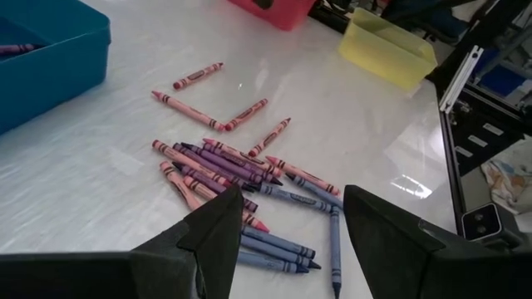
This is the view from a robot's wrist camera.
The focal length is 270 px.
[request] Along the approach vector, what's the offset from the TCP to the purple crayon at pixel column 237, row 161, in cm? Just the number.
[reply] 16.5
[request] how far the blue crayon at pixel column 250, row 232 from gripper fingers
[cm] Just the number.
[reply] 13.7
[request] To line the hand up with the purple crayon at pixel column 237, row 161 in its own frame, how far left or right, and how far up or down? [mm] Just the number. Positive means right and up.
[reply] [-43, -49]
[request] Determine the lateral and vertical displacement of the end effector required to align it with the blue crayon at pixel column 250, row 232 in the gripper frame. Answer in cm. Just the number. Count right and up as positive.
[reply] [-2.6, -9.0]
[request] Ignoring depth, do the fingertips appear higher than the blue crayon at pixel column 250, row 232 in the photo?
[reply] yes
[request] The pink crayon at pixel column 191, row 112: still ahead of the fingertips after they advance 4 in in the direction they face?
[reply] yes
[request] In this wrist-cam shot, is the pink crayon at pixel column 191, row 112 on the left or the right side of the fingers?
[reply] left
